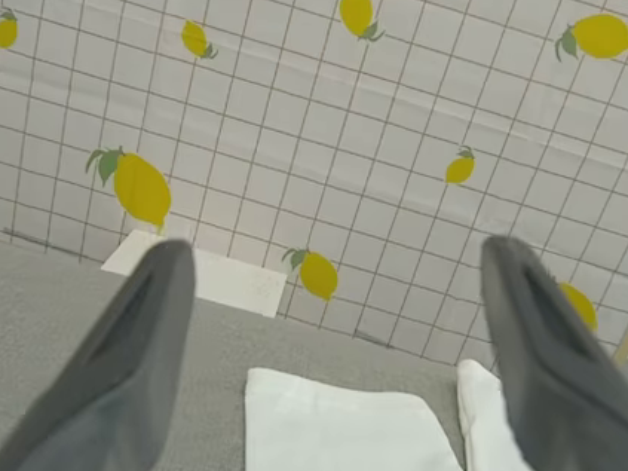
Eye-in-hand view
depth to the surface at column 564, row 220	889 mm
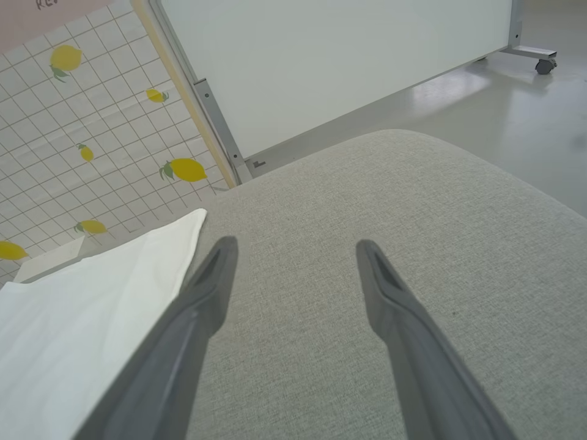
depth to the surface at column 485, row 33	1014 mm
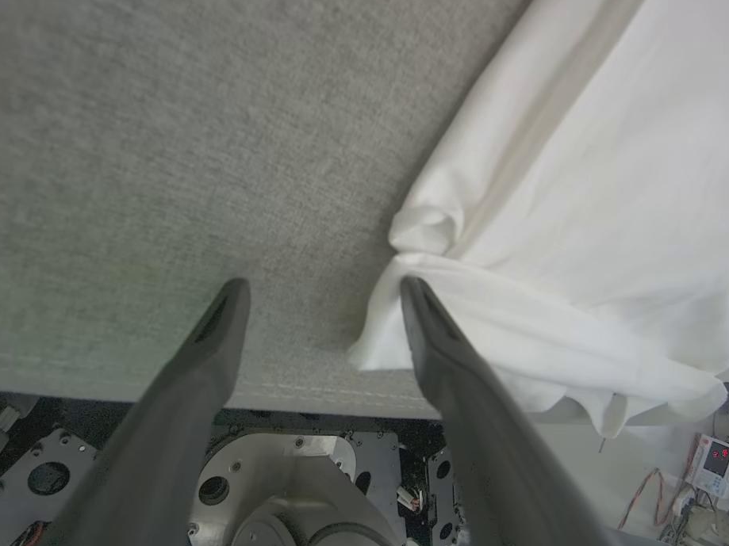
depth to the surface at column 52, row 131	74 mm
